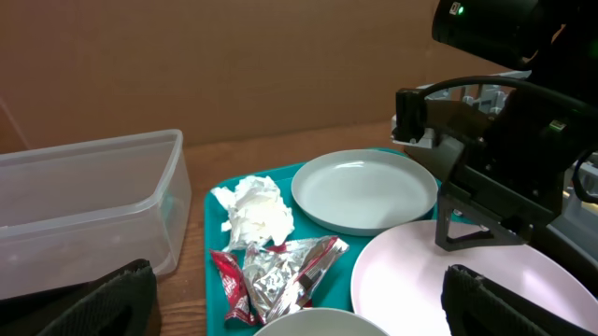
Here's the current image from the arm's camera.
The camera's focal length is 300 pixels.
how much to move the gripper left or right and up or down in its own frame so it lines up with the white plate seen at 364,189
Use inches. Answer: Aligning the claw with the white plate seen at 364,189 in the gripper's own frame takes 3.5 in right and 5.4 in down.
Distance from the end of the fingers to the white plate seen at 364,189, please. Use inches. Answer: The white plate seen at 364,189 sits 13.2 in from the gripper's fingertips.
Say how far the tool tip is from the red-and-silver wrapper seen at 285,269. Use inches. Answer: The separation between the fingertips and the red-and-silver wrapper seen at 285,269 measures 7.4 in.
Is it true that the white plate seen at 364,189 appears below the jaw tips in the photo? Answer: No.
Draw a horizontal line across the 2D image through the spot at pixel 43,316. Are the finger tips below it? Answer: No.
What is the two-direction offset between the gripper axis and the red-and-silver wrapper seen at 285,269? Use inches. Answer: In gripper coordinates, pointing the fingers straight at the red-and-silver wrapper seen at 285,269 calls for a shift of 0.5 in left and 5.1 in down.
